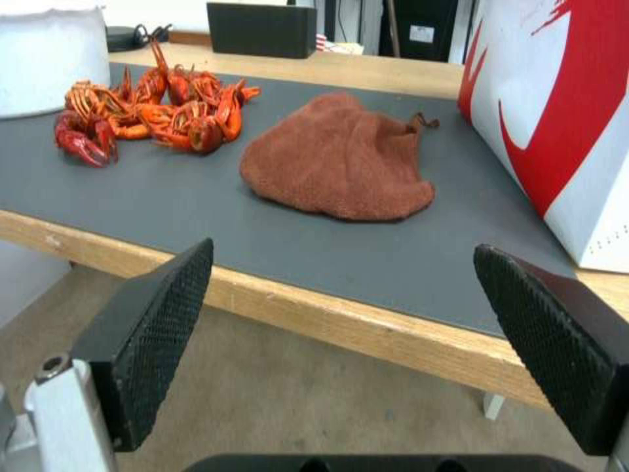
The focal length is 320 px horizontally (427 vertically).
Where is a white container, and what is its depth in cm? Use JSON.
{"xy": [53, 41], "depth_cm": 38.8}
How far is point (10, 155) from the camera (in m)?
0.32
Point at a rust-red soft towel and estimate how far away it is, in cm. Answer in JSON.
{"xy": [339, 159], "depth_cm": 25.8}
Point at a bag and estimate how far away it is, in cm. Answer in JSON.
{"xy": [542, 94], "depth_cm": 24.8}
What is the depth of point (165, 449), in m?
0.91
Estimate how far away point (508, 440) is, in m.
0.92
